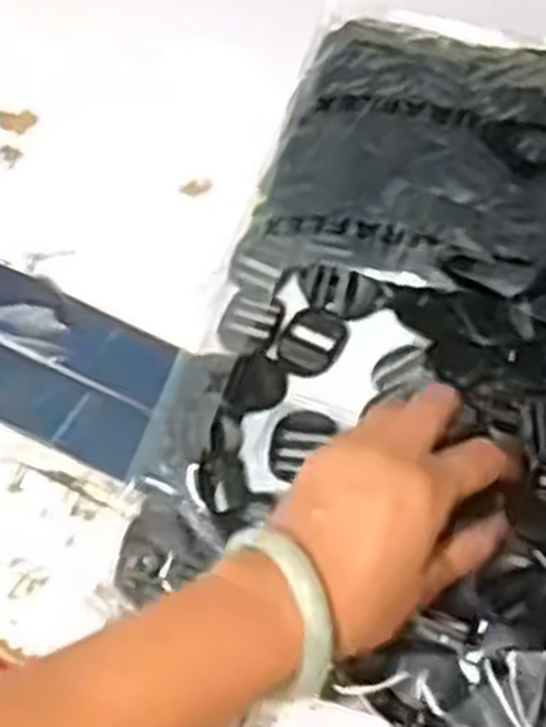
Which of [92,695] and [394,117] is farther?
[394,117]

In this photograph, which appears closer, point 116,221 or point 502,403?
point 502,403

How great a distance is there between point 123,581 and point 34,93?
12.76 inches

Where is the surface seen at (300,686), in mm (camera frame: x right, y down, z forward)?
(11, 124, 422)

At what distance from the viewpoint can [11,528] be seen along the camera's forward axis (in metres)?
0.522

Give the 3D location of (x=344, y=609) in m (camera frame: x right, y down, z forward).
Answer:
(0.030, 0.099, 0.437)

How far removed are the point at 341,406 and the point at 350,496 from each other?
0.305 feet

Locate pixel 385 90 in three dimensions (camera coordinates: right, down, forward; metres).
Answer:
(0.065, -0.158, 0.581)

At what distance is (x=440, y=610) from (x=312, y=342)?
150mm

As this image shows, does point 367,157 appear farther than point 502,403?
Yes

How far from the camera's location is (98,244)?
0.591 meters

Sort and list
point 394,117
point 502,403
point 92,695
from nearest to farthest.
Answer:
point 92,695 < point 502,403 < point 394,117

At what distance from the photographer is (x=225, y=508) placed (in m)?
0.508

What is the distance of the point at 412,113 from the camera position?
1.839ft

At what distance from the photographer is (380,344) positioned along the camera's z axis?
0.536 meters

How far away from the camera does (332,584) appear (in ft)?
1.424

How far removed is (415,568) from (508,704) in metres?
0.069

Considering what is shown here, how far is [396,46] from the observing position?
0.600 metres

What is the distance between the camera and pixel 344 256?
0.543 m

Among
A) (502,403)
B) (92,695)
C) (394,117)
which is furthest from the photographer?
(394,117)

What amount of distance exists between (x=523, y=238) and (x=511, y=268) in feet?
0.162

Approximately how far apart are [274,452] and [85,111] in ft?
0.873

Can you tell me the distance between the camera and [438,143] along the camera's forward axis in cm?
55.8
